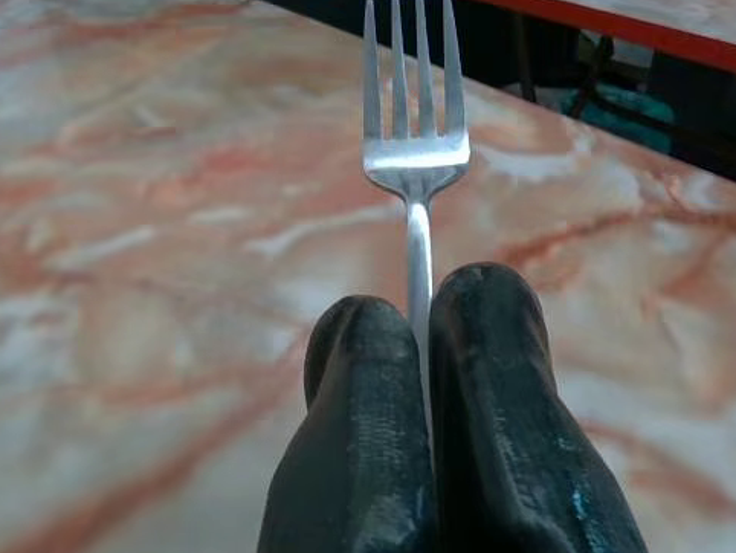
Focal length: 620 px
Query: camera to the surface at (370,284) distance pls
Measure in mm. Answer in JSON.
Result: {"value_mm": 211}
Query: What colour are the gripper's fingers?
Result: Black or very dark grey
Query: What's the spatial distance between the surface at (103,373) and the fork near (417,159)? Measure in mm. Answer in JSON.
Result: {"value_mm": 110}
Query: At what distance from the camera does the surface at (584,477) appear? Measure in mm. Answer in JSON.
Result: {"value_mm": 60}
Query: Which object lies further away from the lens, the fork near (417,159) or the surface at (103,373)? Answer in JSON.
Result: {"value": "surface at (103,373)"}
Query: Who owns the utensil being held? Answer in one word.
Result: Unknown
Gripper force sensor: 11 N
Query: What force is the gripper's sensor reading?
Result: 11 N
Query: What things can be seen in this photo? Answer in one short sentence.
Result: There is a metal fork held by two gripper fingers, a marbled tabletop, and part of another table with a red edge behind it.
